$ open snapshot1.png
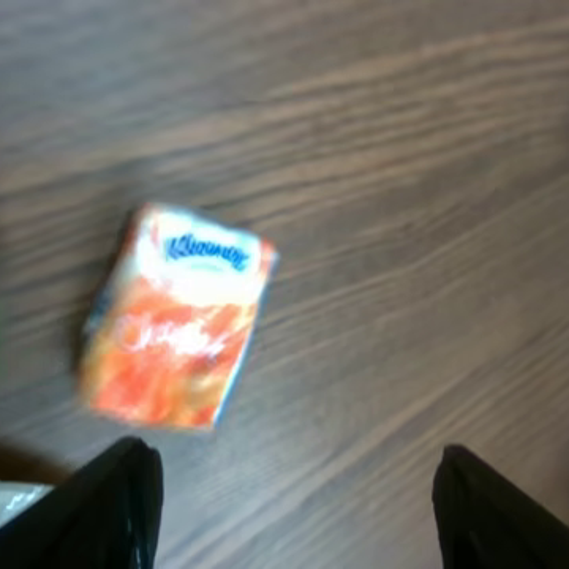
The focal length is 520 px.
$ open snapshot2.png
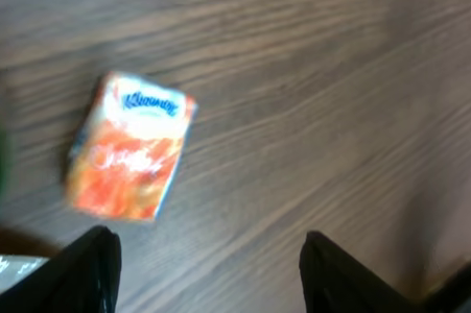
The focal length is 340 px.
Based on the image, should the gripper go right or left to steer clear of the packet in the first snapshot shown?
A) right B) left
A
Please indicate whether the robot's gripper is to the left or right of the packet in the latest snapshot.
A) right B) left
A
